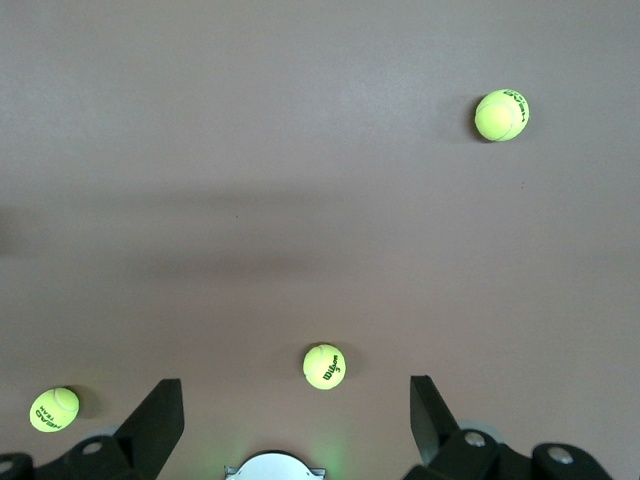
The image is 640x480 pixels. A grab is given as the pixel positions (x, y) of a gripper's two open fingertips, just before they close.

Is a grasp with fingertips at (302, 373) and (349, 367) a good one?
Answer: Yes

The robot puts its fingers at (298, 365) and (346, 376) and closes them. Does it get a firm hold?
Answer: Yes

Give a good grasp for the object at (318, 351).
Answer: [[298, 364], [351, 364]]

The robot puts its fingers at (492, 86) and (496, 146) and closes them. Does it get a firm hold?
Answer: Yes

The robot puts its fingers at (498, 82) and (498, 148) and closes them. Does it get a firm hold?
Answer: Yes

